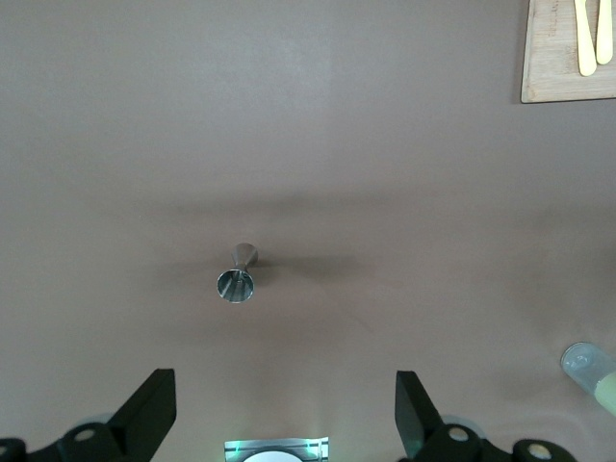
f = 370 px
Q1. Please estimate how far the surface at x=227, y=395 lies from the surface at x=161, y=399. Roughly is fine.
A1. The direct distance between the surface at x=227, y=395 and the surface at x=161, y=399 works out to 58 cm.

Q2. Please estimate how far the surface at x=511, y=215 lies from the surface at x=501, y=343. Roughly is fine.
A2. The direct distance between the surface at x=511, y=215 and the surface at x=501, y=343 works out to 24 cm.

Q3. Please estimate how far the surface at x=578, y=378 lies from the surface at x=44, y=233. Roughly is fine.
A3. The direct distance between the surface at x=578, y=378 and the surface at x=44, y=233 works out to 92 cm.

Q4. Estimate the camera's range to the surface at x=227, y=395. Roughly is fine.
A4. In this image, the depth of the surface at x=227, y=395 is roughly 67 cm.

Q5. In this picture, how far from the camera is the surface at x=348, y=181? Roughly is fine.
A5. The distance from the camera to the surface at x=348, y=181 is 56 cm.

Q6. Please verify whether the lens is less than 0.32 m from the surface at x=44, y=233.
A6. No

